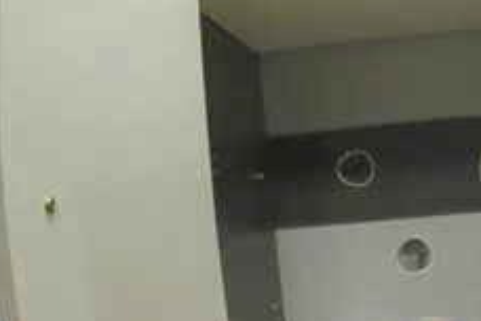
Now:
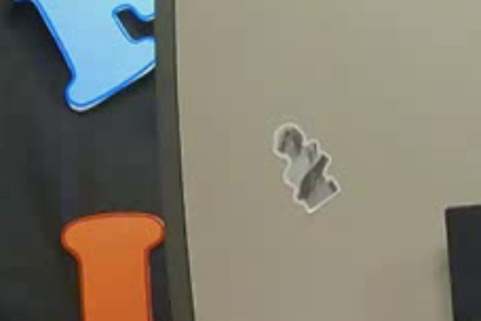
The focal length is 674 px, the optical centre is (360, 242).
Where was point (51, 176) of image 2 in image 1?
hidden
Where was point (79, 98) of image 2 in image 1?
hidden
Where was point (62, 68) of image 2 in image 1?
hidden
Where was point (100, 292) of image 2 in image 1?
hidden
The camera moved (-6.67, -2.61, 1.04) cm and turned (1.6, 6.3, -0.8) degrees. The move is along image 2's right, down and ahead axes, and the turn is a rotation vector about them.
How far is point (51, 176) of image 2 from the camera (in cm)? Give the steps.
In image 1: hidden, so can't triangulate
Depth ≈ 95.4 cm
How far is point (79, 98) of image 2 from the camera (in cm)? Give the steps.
In image 1: hidden, so can't triangulate
Depth ≈ 96.0 cm
